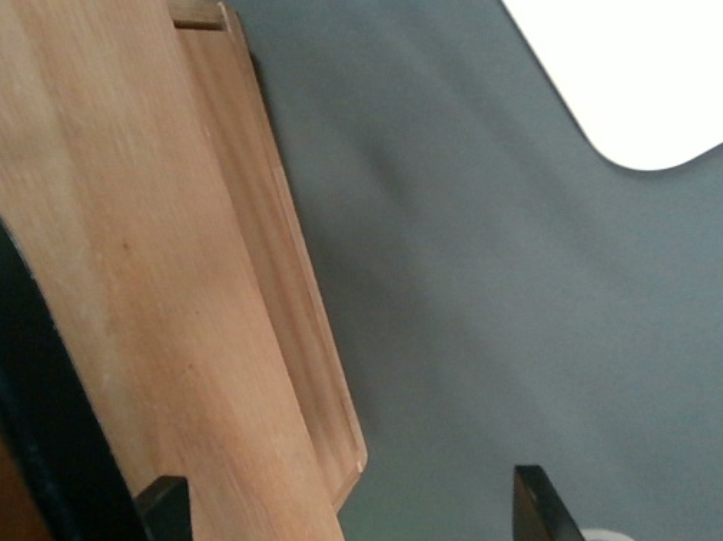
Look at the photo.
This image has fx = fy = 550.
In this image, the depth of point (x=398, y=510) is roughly 44.4 cm.
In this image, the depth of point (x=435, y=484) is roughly 41.9 cm.
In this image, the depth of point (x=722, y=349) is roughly 29.9 cm.
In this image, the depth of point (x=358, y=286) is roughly 38.7 cm.
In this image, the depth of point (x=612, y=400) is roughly 33.6 cm.
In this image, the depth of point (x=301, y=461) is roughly 20.8 cm.
